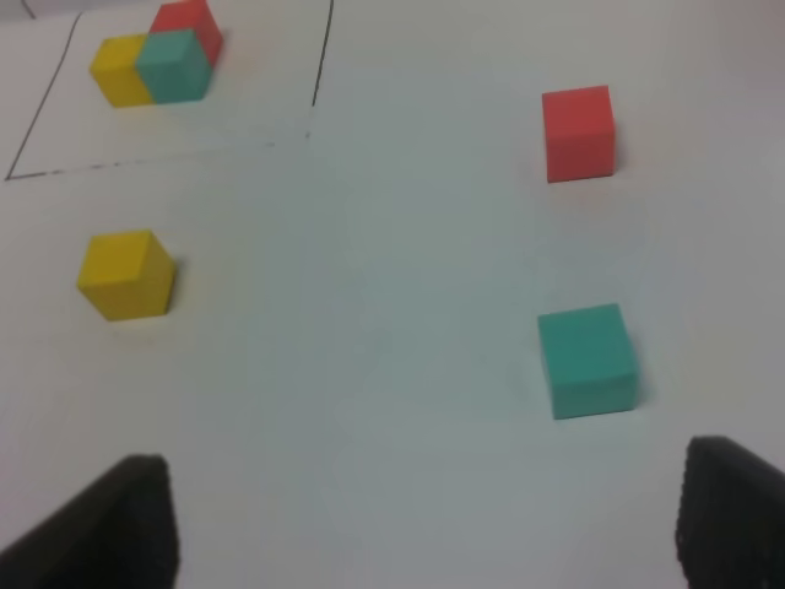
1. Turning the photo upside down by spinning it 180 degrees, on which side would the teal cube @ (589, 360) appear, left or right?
left
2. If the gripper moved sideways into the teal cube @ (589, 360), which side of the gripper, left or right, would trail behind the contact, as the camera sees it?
left
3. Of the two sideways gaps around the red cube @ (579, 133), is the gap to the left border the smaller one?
no
